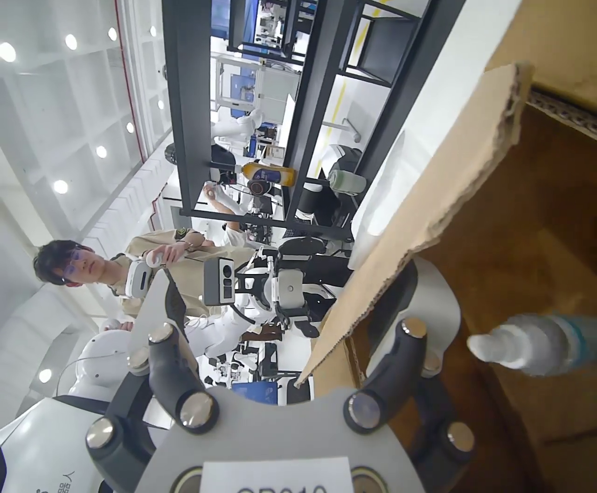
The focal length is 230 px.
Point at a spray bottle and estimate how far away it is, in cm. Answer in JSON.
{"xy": [527, 350], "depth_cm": 11.7}
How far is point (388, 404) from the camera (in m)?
0.060
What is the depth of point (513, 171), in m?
0.151
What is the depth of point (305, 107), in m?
0.665
